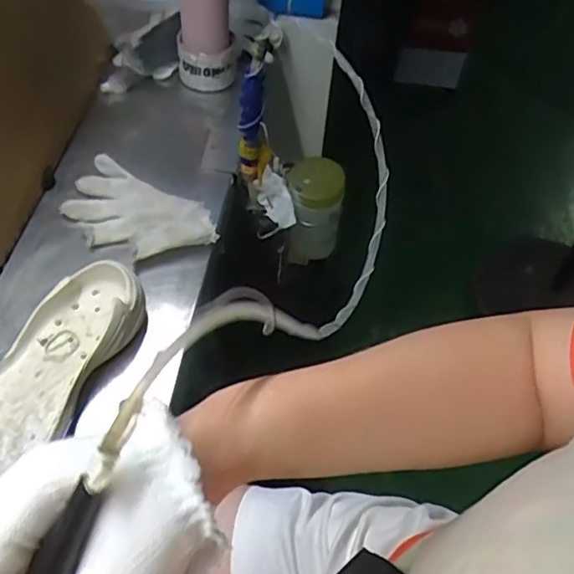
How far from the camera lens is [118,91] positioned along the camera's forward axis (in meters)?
0.85

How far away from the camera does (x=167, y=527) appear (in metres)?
0.23

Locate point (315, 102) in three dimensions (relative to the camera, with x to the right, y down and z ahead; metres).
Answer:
(0.052, -0.345, 1.119)

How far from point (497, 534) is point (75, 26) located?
2.491 ft

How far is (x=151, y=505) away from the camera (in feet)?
0.75

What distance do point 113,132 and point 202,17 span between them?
19.8cm

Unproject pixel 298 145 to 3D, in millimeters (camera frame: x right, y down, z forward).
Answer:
(23, -286, 1205)

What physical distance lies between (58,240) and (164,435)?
49.0 cm

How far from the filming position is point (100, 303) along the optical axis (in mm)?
591

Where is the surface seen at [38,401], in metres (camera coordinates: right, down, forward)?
(-0.221, 0.101, 0.531)

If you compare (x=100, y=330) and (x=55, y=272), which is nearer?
(x=100, y=330)

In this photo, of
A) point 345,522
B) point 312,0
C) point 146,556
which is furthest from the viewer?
point 312,0

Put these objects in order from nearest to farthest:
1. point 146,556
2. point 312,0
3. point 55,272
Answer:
point 146,556
point 55,272
point 312,0

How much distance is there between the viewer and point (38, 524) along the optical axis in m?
0.22

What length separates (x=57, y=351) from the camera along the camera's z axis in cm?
55.9

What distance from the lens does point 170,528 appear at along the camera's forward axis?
0.745ft

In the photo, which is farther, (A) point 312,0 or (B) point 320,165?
(A) point 312,0

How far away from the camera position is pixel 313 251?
89.6 cm

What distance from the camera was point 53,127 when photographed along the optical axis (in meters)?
0.74

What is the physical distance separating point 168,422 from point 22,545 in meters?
0.07

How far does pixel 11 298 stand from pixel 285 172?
0.40m

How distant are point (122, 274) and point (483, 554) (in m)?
0.44

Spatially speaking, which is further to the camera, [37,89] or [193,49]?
[193,49]
